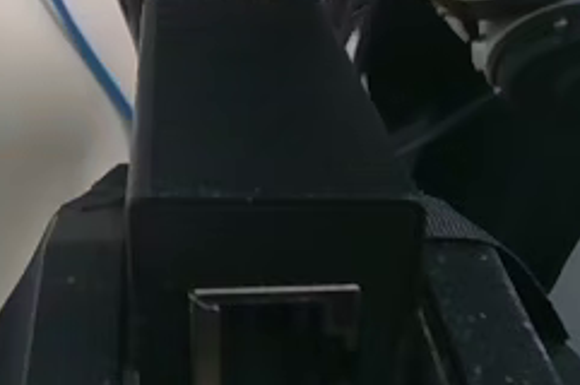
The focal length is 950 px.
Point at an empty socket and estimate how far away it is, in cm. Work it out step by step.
Location: (277, 369)
Endpoints: (194, 373), (353, 368)
Span in the image = √((353 - 194)² + (373 - 368)²) = 159 px
Real span ≈ 1.1 cm
Depth = focal length · real span / span in the image = 950 · 1.1 / 159 = 6.6 cm
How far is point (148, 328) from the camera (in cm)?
6.6
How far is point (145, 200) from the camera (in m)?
0.064
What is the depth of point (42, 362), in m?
0.066
